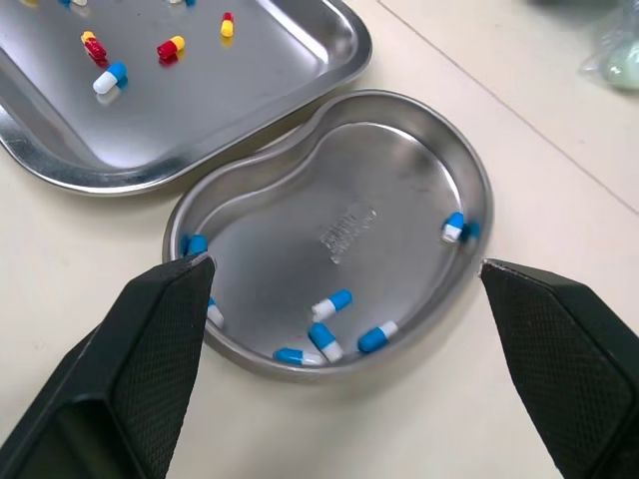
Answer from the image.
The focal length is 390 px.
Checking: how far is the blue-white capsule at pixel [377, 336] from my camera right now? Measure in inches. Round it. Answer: about 7 inches
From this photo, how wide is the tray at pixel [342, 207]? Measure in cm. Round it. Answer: about 12 centimetres
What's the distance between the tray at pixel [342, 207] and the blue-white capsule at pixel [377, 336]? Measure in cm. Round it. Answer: about 7 centimetres
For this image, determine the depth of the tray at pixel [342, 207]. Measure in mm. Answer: about 213 millimetres
